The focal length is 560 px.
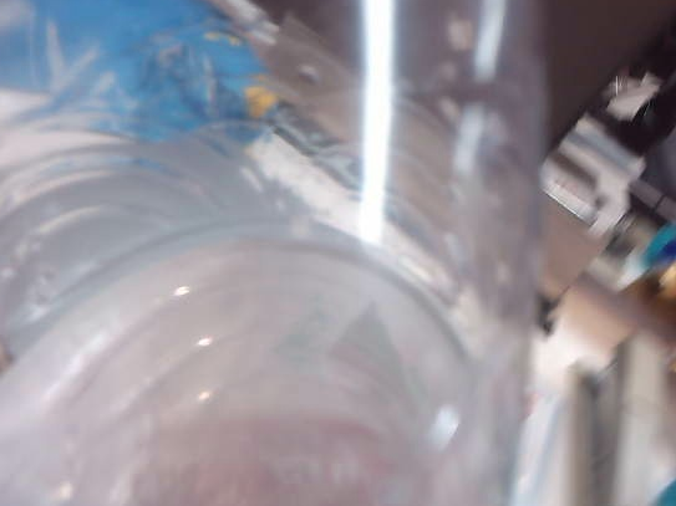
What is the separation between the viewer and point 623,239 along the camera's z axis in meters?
0.613

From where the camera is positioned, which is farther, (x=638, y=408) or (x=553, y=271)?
(x=553, y=271)

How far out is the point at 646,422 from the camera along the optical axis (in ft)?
1.165

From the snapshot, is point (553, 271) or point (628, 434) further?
point (553, 271)

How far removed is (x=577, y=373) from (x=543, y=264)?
11.6 cm

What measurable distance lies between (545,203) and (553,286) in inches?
3.06

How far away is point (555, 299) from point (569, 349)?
2.41 inches

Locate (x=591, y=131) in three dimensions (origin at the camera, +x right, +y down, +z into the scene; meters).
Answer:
(0.500, -0.240, 1.112)

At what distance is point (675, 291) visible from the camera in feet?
1.800

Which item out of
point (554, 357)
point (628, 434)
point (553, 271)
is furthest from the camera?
point (553, 271)

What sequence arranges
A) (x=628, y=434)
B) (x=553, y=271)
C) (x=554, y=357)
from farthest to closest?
(x=553, y=271) → (x=554, y=357) → (x=628, y=434)

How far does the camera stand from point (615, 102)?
1435 millimetres

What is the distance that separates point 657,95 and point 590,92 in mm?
1002

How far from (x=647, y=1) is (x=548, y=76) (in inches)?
3.42

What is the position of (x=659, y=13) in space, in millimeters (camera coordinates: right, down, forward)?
(243, -182, 427)

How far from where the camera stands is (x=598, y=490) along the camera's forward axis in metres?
0.336

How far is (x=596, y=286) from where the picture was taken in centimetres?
53.4

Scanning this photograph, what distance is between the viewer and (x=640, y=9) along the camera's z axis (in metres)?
0.432

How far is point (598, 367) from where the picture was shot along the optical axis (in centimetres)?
45.0

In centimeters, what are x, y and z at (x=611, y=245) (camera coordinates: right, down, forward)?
(30.3, -0.8, 62.6)

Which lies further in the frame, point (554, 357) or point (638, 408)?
point (554, 357)

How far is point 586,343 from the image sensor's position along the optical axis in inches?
18.65

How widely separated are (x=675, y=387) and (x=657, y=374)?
0.139 ft
